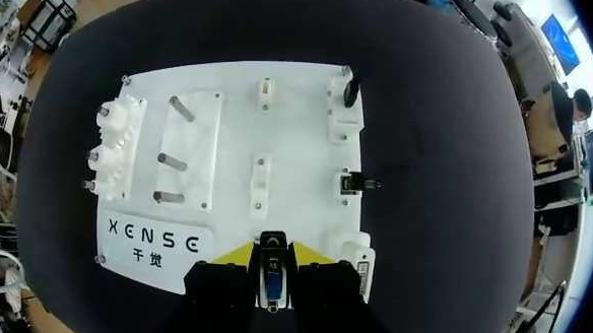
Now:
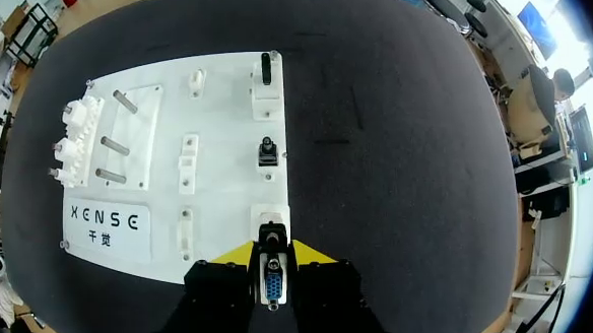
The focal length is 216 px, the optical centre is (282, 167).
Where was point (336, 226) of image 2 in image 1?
[396, 248]
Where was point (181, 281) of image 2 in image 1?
hidden
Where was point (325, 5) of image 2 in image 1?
[382, 18]
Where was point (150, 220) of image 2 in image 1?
[214, 244]
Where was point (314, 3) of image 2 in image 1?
[371, 14]
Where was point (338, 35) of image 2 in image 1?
[399, 53]
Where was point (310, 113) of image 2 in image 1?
[379, 137]
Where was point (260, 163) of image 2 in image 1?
[342, 191]
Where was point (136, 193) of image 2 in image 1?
[196, 213]
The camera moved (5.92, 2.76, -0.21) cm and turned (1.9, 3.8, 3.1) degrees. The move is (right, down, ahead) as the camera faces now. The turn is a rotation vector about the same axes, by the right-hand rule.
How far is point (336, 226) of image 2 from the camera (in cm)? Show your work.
Same point in image 1: (396, 248)
Lens distortion: too large to triangulate
Depth ~ 19.7 cm
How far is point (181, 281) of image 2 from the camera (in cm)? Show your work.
Same point in image 1: hidden, so can't triangulate
Depth ~ 16.9 cm
